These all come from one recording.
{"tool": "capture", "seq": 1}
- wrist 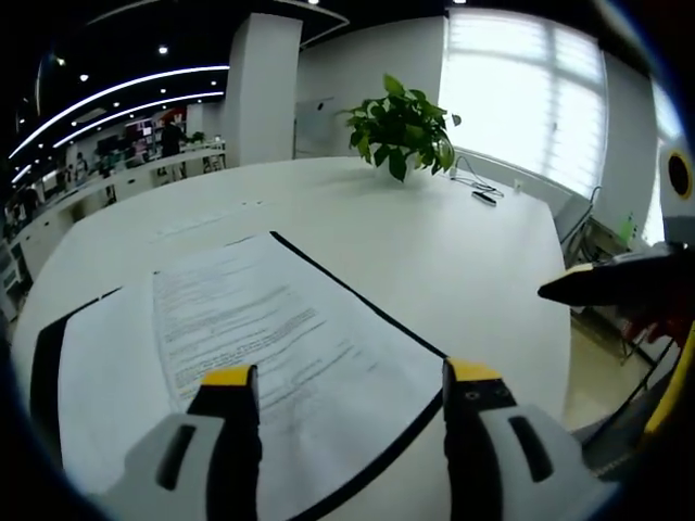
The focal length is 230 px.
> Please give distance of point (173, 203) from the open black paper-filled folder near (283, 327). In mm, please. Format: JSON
{"result_mm": 556}
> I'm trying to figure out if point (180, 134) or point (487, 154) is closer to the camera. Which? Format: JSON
{"result": "point (487, 154)"}
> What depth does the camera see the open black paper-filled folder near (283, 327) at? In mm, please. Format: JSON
{"result_mm": 179}
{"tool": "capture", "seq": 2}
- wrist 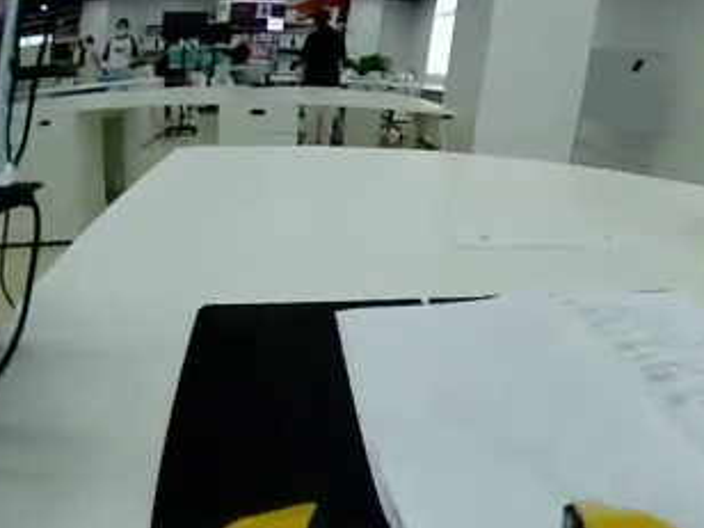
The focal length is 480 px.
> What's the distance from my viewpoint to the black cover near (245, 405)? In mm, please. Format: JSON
{"result_mm": 270}
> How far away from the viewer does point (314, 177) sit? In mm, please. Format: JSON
{"result_mm": 783}
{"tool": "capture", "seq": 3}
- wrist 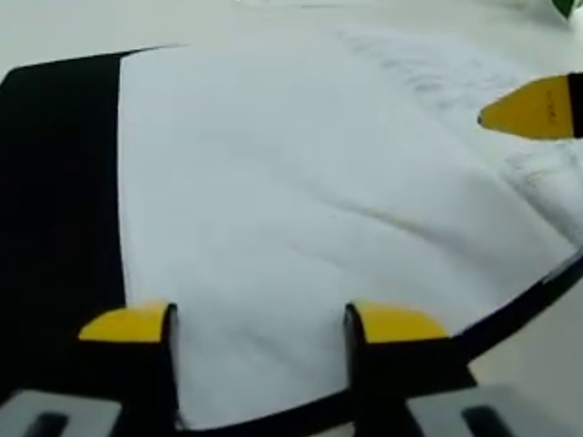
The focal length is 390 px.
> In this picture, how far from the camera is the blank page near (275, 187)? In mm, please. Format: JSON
{"result_mm": 179}
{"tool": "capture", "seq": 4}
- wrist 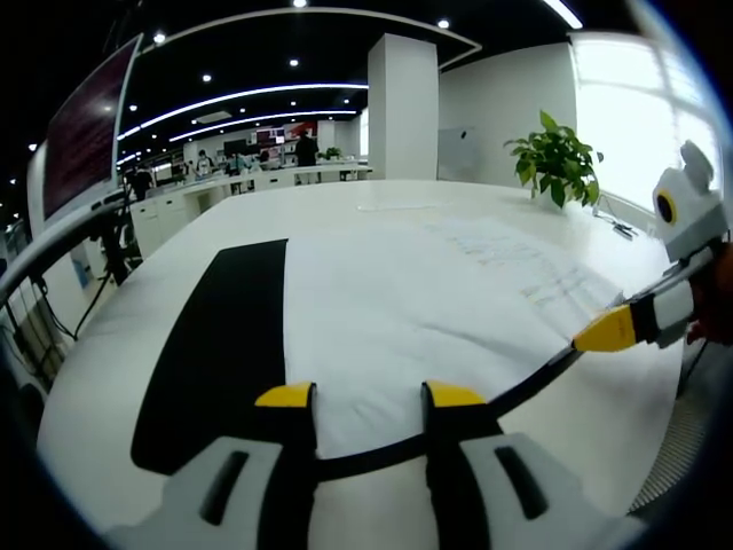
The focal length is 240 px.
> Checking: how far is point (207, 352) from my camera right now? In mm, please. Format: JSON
{"result_mm": 140}
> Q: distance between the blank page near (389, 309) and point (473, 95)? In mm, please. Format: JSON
{"result_mm": 3756}
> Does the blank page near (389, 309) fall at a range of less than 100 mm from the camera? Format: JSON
{"result": false}
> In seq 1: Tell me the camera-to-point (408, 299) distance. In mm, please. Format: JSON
{"result_mm": 238}
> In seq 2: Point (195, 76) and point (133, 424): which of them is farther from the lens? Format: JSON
{"result": "point (195, 76)"}
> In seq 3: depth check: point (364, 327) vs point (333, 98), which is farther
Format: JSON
{"result": "point (333, 98)"}
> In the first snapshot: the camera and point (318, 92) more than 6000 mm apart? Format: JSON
{"result": false}
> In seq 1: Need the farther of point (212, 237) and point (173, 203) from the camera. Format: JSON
{"result": "point (173, 203)"}
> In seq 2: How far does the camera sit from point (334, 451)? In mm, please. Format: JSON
{"result_mm": 239}
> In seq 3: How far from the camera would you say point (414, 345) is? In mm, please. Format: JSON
{"result_mm": 87}
